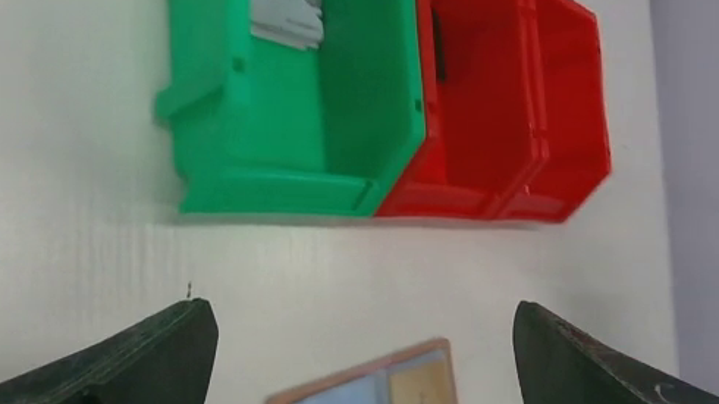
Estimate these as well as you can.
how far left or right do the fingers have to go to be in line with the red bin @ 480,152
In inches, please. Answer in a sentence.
The left/right gap between the gripper fingers and the red bin @ 480,152 measures 2.9 in right.
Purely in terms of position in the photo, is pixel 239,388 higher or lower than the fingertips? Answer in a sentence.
In the photo, pixel 239,388 appears lower than the fingertips.
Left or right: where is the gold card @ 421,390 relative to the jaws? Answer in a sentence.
Relative to my fingers, the gold card @ 421,390 is on my right.
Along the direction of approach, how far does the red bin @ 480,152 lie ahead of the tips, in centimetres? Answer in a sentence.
Ignoring sideways offset, the red bin @ 480,152 is ahead of the fingertips along the gripper's axis by 23.6 cm.
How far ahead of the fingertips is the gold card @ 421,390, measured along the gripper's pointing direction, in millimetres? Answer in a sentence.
Measured along the approach axis, the fingertips are short of the gold card @ 421,390 by 94 mm.
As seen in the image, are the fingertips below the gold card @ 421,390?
No.
